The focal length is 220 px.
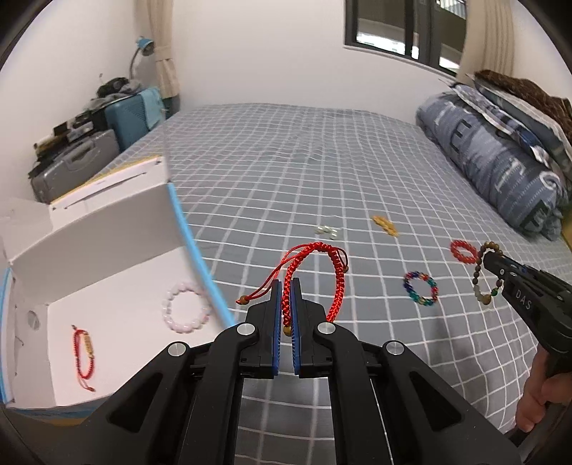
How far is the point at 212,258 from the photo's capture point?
324 mm

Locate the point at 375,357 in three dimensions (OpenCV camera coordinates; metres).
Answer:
(0.034, 0.046, 0.069)

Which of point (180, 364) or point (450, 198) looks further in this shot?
point (450, 198)

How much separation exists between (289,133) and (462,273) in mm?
777

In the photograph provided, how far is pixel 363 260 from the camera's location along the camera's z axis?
1.079 ft

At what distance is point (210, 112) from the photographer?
38.96 inches

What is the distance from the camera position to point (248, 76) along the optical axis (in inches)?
37.66

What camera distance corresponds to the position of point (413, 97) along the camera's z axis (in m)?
0.884

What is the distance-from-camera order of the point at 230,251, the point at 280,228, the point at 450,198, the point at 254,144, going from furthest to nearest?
the point at 254,144, the point at 450,198, the point at 280,228, the point at 230,251

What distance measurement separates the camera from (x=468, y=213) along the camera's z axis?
45.8cm

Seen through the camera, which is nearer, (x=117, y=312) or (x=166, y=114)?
(x=117, y=312)

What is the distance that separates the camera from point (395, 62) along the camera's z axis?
2.557ft

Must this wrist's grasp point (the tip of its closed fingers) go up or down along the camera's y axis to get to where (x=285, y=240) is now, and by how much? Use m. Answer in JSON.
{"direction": "up", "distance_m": 0.025}

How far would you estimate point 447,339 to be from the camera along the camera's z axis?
218 millimetres

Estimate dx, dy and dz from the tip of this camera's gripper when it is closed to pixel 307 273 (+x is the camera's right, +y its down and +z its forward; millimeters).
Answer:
(32, 20, 177)

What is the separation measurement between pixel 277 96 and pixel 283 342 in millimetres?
1178

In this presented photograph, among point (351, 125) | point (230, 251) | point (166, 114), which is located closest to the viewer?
point (230, 251)

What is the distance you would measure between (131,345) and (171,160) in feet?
2.024

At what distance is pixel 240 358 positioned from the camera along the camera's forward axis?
67 mm

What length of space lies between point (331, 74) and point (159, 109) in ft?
3.149

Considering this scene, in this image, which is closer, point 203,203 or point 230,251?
point 230,251

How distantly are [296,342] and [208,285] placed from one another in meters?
0.106

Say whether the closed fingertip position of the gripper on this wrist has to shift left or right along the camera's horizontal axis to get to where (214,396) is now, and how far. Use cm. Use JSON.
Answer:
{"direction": "left", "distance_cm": 2.0}

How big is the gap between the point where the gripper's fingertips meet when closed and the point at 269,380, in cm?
13.9

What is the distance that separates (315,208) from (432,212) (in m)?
0.305

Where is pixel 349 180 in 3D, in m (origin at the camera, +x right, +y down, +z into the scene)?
(0.170, -0.144, 0.552)

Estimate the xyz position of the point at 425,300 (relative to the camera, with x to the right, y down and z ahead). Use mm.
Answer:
(207, 97, 264)
